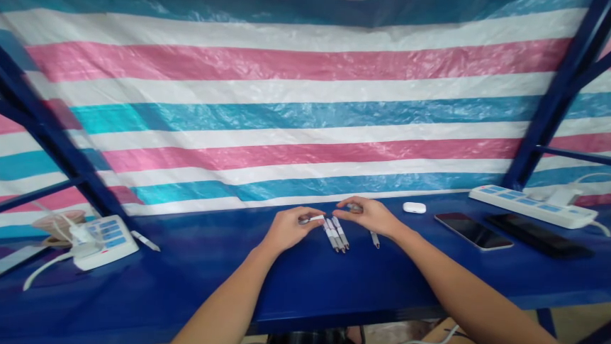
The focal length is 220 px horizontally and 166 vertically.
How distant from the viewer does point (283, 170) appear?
2.069ft

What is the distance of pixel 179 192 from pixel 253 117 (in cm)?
35.9

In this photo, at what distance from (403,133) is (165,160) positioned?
2.125 ft

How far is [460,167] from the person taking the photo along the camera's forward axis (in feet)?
2.170

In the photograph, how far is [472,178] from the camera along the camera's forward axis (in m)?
0.681

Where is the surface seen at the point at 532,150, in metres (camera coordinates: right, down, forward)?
(0.599, -0.073, 0.588)

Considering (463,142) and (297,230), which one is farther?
(463,142)

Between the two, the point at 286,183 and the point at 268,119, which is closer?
the point at 268,119

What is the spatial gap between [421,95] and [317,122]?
276mm

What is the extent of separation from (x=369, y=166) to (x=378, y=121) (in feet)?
0.529

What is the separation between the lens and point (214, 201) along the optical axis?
654 millimetres

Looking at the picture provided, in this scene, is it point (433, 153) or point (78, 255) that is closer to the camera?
point (78, 255)

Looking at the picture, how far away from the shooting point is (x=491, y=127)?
603 millimetres

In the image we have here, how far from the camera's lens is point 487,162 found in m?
0.650

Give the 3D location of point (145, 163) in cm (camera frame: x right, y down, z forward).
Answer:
(-42.5, -2.6, 61.8)

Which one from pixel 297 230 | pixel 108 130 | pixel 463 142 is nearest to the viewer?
pixel 297 230

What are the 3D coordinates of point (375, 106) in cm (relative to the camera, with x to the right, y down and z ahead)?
(17.4, -21.1, 58.9)

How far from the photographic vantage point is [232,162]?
1.956 feet

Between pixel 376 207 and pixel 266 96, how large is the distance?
403mm

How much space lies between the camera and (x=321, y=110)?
0.578 metres

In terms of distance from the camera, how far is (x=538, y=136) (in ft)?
1.880

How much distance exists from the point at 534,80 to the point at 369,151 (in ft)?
1.316

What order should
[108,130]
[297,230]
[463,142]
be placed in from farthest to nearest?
[463,142] > [108,130] > [297,230]
